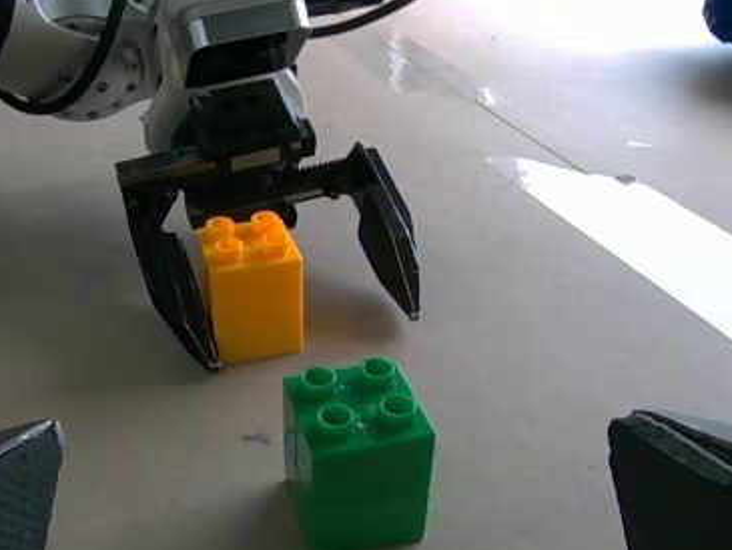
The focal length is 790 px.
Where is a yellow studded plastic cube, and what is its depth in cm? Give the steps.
Pixel: (253, 257)
Edge pixels: (245, 222), (267, 355)
Span in pixels = √((267 - 245)² + (355 - 222)²) = 135 px
Real span ≈ 4.6 cm
Distance from the camera = focal length · real span / span in pixels = 790 · 4.6 / 135 = 26.9 cm
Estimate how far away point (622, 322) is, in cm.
28.6
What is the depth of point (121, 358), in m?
0.277
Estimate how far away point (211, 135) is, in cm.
28.6
